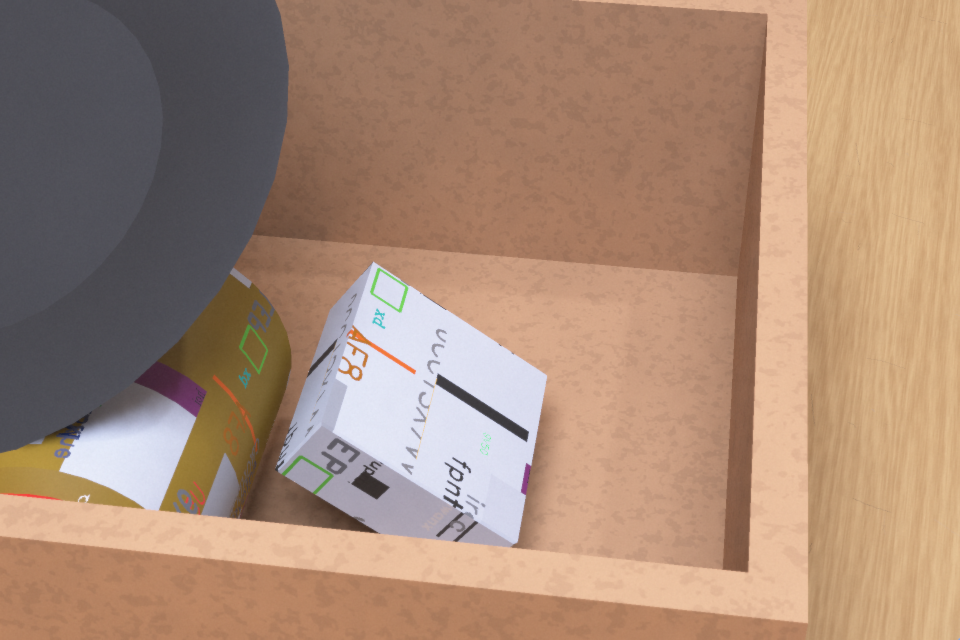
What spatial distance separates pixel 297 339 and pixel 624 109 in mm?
151

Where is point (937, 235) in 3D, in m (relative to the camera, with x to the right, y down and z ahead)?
(0.189, -0.035, 0.720)

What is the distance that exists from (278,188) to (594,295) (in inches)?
5.26

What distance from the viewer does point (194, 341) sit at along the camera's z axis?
1.760 feet

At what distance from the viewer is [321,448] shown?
0.533 metres

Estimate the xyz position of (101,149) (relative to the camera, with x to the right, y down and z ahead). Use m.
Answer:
(-0.115, -0.052, 0.532)

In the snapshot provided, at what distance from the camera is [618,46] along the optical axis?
2.089ft

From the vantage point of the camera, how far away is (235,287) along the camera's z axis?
56.3 centimetres

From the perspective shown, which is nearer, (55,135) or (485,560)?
(485,560)

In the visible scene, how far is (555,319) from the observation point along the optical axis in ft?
2.203

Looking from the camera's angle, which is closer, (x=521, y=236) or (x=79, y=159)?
(x=79, y=159)

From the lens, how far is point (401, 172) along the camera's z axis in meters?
0.685

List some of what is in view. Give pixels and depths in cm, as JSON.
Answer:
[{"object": "box", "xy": [415, 419], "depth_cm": 55.4}]

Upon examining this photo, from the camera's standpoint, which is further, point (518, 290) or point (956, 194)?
point (956, 194)

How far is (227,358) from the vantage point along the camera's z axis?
0.543 m

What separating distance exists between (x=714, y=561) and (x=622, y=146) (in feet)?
0.567

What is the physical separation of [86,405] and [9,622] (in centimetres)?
7.2

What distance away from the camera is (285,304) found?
679mm
